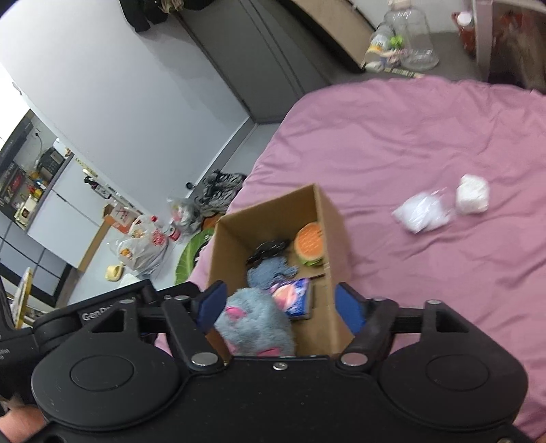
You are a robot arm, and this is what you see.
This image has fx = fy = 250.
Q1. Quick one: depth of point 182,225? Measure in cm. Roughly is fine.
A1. 124 cm

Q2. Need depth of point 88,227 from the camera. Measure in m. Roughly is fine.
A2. 1.86 m

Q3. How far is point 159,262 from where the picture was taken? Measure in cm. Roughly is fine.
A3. 129 cm

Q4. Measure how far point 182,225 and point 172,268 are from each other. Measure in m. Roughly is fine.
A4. 0.23 m

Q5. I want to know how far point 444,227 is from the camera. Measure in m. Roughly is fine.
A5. 0.26 m

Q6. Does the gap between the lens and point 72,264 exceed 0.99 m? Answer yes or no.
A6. yes

